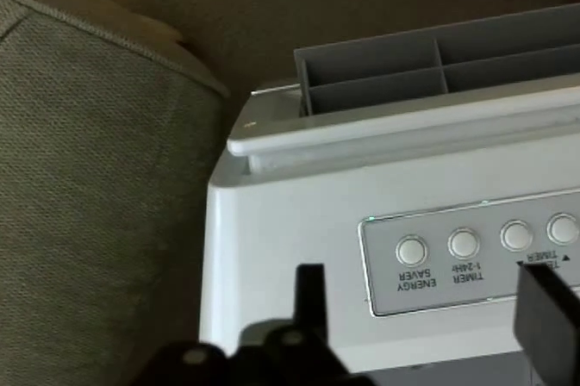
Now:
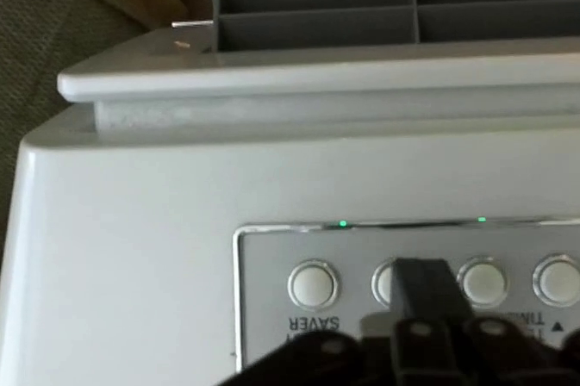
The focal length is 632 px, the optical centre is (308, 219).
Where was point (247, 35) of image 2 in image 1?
[330, 98]
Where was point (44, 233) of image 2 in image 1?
[233, 241]
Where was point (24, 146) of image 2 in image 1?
[211, 187]
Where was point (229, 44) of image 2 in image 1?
[318, 105]
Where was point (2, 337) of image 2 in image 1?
[209, 312]
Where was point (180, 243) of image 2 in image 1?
[322, 236]
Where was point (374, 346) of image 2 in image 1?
on the gripper
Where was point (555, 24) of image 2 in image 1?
[537, 68]
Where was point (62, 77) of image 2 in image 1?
[231, 142]
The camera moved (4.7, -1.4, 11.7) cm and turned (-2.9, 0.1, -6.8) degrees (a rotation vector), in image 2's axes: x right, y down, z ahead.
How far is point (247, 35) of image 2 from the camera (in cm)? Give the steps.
Same point in image 1: (330, 98)
Lens distortion: small
Without the rotation = (330, 98) rotated by (2.9, -0.1, 6.8) degrees = (345, 68)
Shift in x = 345 − 247 = 98 px
Pixels from centre = 345 − 308 = 37 px
Depth = (focal length × move right − pixels from centre × move ahead) ÷ shift = (632 × 4.7 − 37 × 11.7) ÷ 98 = (2970.4 − 432.9) ÷ 98 = 2537.5 ÷ 98 = 25.9 cm
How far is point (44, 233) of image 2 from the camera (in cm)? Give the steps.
Same point in image 1: (233, 241)
Lens distortion: small
Without the rotation = (233, 241) rotated by (2.9, -0.1, 6.8) degrees = (232, 200)
Shift in x = 232 − 44 = 188 px
Pixels from centre = 232 − 308 = -76 px
Depth = (focal length × move right − pixels from centre × move ahead) ÷ shift = (632 × 4.7 − (-76) × 11.7) ÷ 188 = (2970.4 − (-889.2)) ÷ 188 = 3859.6 ÷ 188 = 20.5 cm
